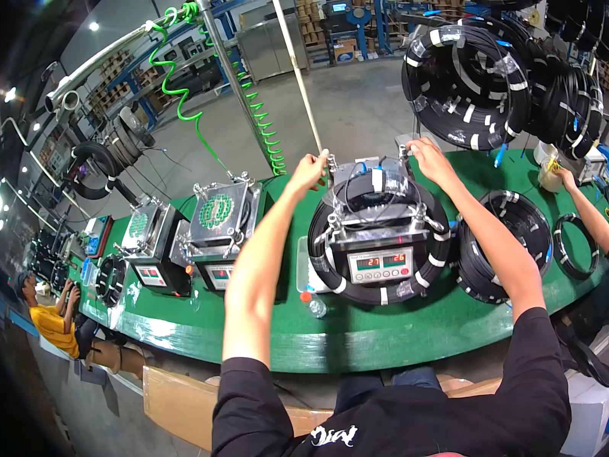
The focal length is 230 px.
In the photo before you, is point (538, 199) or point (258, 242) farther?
point (538, 199)

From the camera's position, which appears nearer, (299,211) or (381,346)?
(381,346)

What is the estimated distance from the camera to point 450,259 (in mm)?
571

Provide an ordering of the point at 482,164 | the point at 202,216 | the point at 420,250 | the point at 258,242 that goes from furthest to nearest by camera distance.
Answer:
the point at 482,164 → the point at 202,216 → the point at 420,250 → the point at 258,242

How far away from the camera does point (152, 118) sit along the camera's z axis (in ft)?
16.384

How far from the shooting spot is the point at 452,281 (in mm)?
556

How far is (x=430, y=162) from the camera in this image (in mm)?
424

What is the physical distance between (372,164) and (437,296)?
0.407 m

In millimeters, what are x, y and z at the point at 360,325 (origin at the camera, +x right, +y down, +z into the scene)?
(148, 275, 603)

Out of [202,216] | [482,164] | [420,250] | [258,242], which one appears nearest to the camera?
[258,242]

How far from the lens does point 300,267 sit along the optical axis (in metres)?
0.692

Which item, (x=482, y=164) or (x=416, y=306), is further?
(x=482, y=164)

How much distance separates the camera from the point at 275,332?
0.660m

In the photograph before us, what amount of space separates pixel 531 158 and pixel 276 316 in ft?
4.131

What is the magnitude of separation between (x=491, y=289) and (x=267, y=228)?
0.534 metres

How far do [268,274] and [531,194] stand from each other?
0.974m

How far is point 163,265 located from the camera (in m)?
0.689

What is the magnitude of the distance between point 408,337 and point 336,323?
8.15 inches

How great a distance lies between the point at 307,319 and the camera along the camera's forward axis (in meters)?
0.657

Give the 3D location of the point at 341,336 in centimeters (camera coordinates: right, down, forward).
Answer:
(9.4, 30.4, 60.4)

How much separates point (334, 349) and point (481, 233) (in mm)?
482

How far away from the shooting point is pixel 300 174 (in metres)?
0.496

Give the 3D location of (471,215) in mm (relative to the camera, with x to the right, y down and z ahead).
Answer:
(301, -19, 347)
